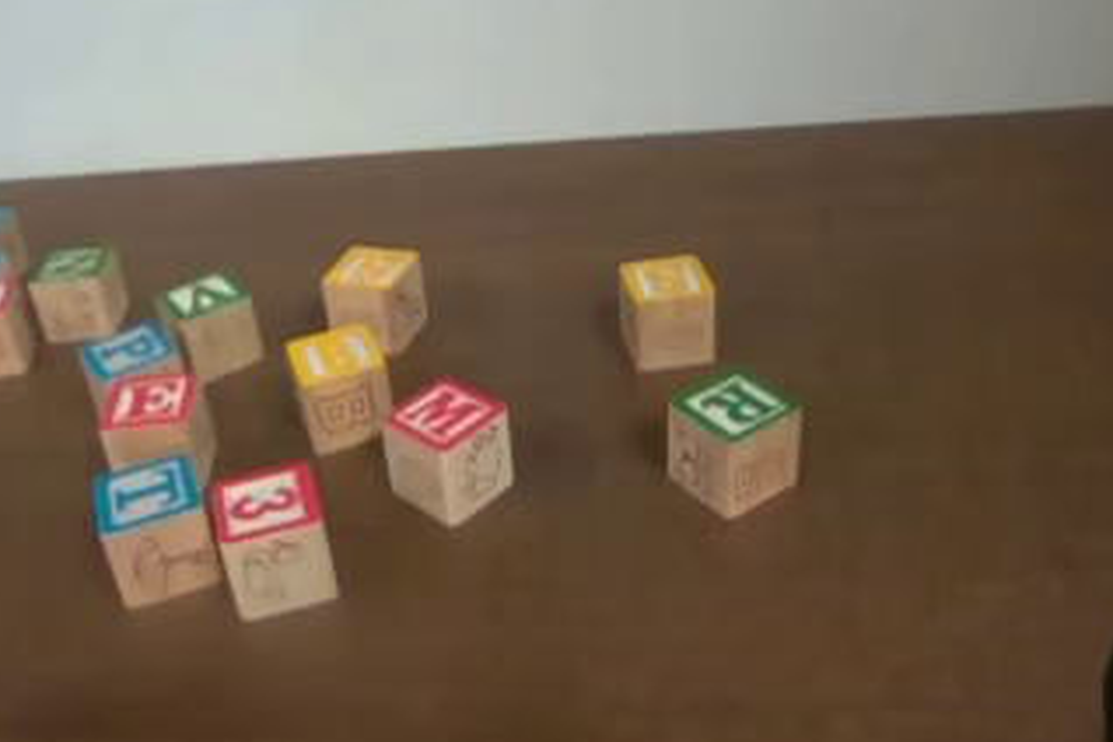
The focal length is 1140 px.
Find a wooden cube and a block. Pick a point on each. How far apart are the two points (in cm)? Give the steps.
Wooden cube: pixel (736, 421), depth ≈ 34.5 cm
Block: pixel (278, 558), depth ≈ 33.0 cm
Gap across the image ≈ 14.2 cm
Depth gap = 34.5 - 33.0 = 1.5 cm
Straight-line distance = sqrt(gap across the image^2 + depth gap^2) = sqrt(14.2^2 + 1.5^2) = 14.3 cm
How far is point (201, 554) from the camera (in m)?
0.342
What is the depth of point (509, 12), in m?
0.591
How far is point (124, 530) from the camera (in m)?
0.331
